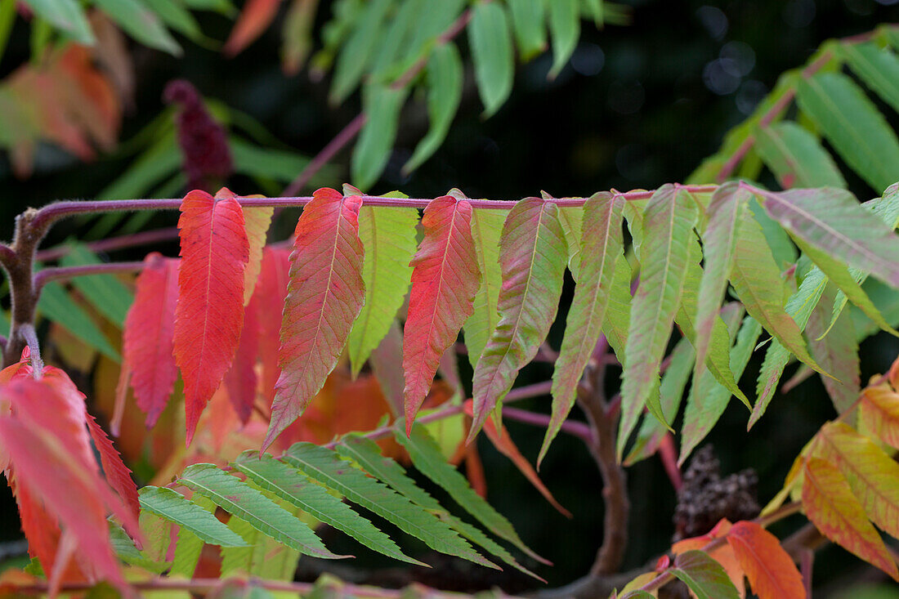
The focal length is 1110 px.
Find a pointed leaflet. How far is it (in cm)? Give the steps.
Position in the image: (655, 297)
Edge pixels: (620, 454), (677, 189)
Span in the image = √((677 - 620)² + (454 - 189)²) = 271 px
Real span ≈ 8.8 cm
Depth = focal length · real span / span in the image = 1110 · 8.8 / 271 = 36.0 cm
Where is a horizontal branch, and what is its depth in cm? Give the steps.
Position in the image: (296, 202)
Edge pixels: (37, 212), (711, 190)
Span in the image = √((711 - 37)² + (212 - 190)²) = 674 px
Real span ≈ 26.4 cm
Depth = focal length · real span / span in the image = 1110 · 26.4 / 674 = 43.5 cm
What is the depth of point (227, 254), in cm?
41.7
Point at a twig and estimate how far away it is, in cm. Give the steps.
Position in the image: (82, 271)
Edge pixels: (34, 278), (143, 264)
Span in the image = √((143 - 34)² + (278 - 264)²) = 110 px
Real span ≈ 5.0 cm
Depth = focal length · real span / span in the image = 1110 · 5.0 / 110 = 50.5 cm
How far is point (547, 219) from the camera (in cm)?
40.8
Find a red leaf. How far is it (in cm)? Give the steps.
Position in the image: (318, 301)
Edge pixels: (268, 445), (342, 195)
Span in the image = √((342 - 268)² + (445 - 195)²) = 261 px
Real span ≈ 9.5 cm
Depth = focal length · real span / span in the image = 1110 · 9.5 / 261 = 40.4 cm
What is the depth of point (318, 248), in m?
0.412
